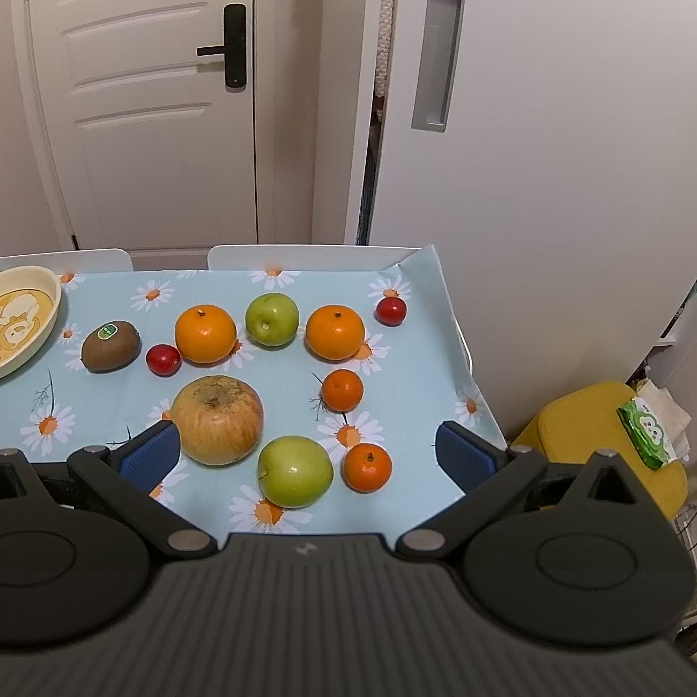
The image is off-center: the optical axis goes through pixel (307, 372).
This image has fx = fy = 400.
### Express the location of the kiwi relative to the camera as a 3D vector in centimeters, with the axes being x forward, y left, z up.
(36.2, 19.0, -1.4)

